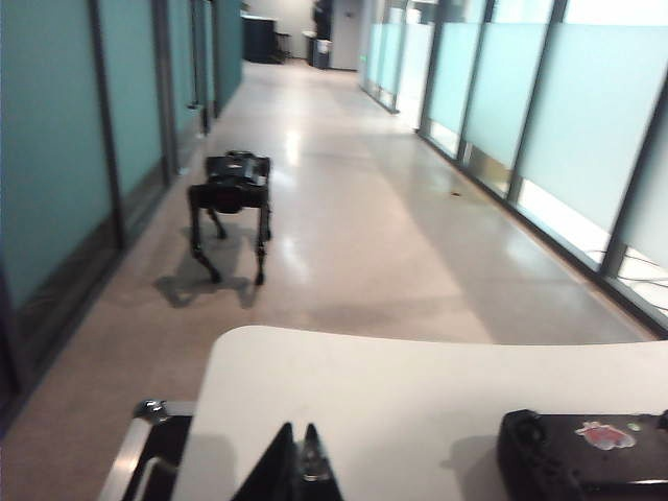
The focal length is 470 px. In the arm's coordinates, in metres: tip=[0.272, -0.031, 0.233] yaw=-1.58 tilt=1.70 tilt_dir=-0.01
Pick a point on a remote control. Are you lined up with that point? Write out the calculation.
Remote control: pixel (586, 455)
Where the gripper would land if it went straight down: below the picture
Gap right in the picture ≈ 0.233 m
Gap up in the picture ≈ 0.254 m
Picture right, in the arm's axes = (cos(yaw), sin(yaw)) = (cos(-1.58), sin(-1.58)) = (-0.009, -1.000)
Picture up, in the arm's axes = (-sin(yaw), cos(yaw)) = (1.000, -0.009)
Move = gap right · picture right + gap up · picture up = 0.233 · (-0.009, -1.000) + 0.254 · (1.000, -0.009) = (0.252, -0.235) m
Goal = tip + move = (0.272, -0.031) + (0.252, -0.235) = (0.524, -0.266) m
Length of the move = √(0.252² + (-0.235)²) = 0.345 m
Lined up (within 0.02 m)? 0.345 ≥ 0.02, so no
